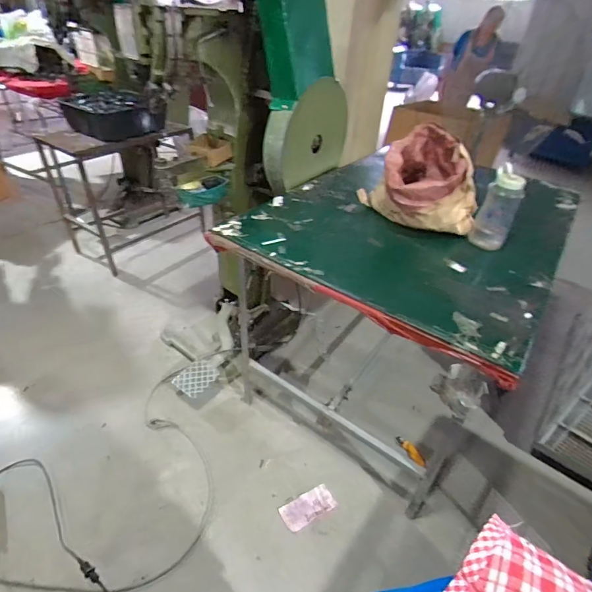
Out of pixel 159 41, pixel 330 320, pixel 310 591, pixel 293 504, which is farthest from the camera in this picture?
pixel 330 320

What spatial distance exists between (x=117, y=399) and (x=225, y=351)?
495 mm

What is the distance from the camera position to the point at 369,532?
1.25 m

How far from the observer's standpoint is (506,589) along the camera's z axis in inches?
6.60

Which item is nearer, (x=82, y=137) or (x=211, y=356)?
(x=211, y=356)

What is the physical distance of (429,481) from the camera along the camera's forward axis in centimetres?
112.6

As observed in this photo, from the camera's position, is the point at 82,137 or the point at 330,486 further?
the point at 82,137

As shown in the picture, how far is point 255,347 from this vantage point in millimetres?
1735

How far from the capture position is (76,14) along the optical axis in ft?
7.12

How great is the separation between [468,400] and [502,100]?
1920 mm

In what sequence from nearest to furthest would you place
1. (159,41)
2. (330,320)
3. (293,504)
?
(159,41), (293,504), (330,320)

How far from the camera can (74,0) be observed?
6.905ft

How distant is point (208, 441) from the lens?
140.5 centimetres

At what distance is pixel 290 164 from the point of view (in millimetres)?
1452

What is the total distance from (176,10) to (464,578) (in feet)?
3.80

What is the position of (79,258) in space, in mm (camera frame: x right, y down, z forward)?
(-1336, -234, 2332)

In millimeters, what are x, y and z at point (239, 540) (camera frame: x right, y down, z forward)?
(-174, 757, 1169)

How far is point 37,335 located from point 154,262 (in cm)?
75.8

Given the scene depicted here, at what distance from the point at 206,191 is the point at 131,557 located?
1.17 m

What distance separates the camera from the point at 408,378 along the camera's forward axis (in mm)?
1687

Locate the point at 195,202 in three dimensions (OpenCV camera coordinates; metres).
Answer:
(-0.337, -0.315, 1.267)

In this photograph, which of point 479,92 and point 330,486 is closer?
point 330,486

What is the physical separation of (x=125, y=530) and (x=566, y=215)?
71.15 inches
